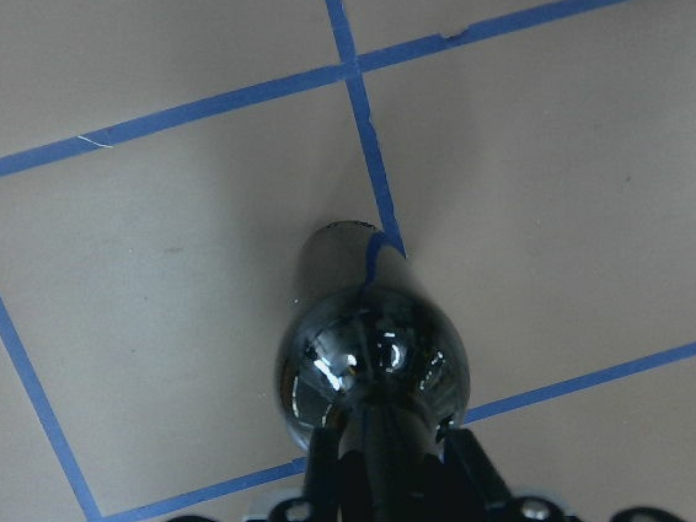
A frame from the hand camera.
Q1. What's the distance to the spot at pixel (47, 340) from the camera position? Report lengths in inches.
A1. 13.8 inches

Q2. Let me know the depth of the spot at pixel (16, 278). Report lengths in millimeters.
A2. 338 millimeters

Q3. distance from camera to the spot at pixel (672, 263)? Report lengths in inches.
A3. 14.8 inches

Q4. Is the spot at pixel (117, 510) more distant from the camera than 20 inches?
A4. no

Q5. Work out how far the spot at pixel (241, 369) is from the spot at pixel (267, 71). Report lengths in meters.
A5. 0.184 meters

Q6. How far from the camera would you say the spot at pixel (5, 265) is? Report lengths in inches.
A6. 13.2 inches

